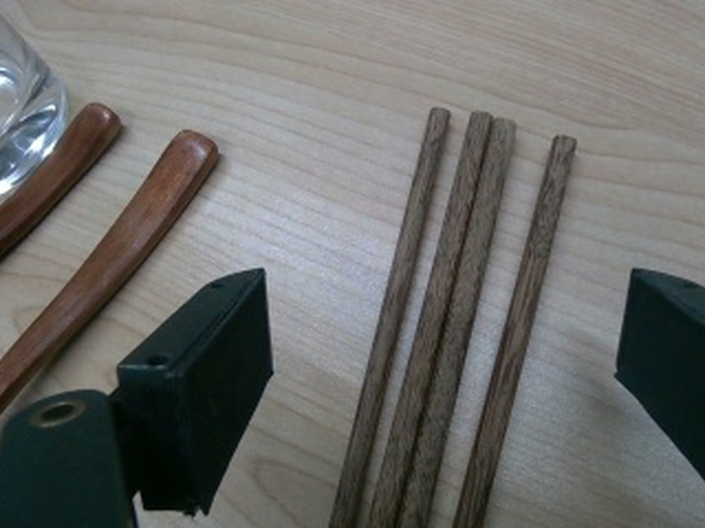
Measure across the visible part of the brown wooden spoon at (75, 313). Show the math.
Actual span ≈ 1.2 cm
Endpoints: (55, 297), (86, 322)
Span in the image = √((86 - 55)² + (322 - 297)²) = 40 px
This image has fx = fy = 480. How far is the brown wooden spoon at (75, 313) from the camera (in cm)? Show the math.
Distance from the camera = focal length × actual span / span in the image = 480 × 1.2 / 40 = 14.4 cm
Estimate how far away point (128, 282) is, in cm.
14.2
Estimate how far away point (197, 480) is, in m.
0.07
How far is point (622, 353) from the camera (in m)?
0.09
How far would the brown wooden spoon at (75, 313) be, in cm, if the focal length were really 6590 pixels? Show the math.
Distance from the camera = focal length × actual span / span in the image = 6590 × 1.2 / 40 = 197.7 cm
